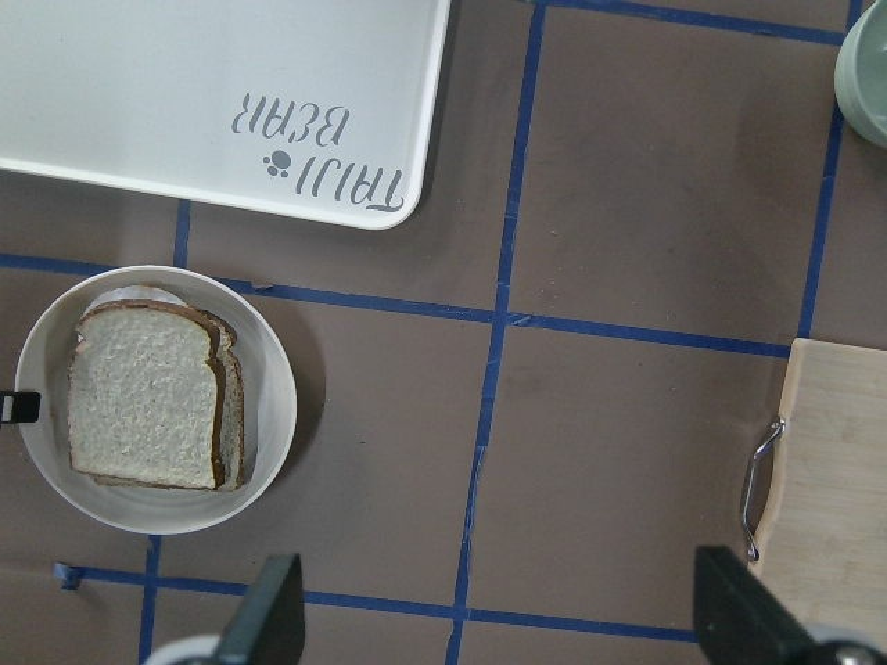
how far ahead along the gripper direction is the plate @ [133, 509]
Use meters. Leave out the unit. 0.317
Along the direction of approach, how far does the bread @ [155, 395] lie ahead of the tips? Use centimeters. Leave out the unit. 29.0
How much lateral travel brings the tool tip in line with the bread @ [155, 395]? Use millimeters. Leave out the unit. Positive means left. 216
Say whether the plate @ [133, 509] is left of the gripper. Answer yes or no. Yes
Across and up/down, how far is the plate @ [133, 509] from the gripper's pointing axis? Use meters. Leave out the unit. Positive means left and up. 0.250, -0.112
